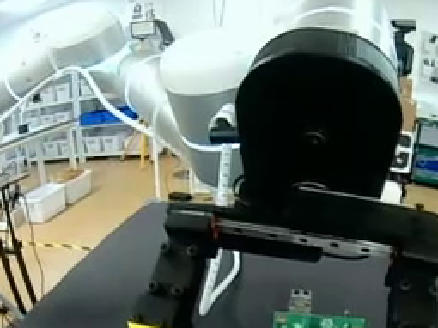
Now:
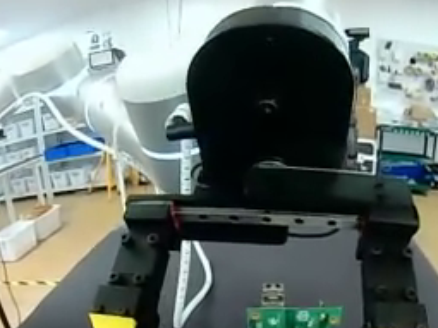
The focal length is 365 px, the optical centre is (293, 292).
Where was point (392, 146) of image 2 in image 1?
[429, 141]
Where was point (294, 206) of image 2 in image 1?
[331, 231]
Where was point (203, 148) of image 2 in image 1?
[246, 162]
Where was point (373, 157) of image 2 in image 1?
[409, 149]
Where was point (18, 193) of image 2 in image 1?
[50, 155]
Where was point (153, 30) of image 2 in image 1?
[197, 3]
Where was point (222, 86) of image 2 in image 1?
[271, 112]
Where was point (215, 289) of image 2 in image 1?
[242, 276]
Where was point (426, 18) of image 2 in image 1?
out of view
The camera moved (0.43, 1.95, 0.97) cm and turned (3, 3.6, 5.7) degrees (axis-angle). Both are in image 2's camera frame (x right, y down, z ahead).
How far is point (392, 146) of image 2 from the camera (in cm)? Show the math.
In image 1: (429, 141)
Lens distortion: too large to triangulate
Depth by eye ≈ 394.5 cm
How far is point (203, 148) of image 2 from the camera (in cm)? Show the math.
In image 1: (246, 162)
Lens distortion: too large to triangulate
Depth by eye ≈ 15.1 cm
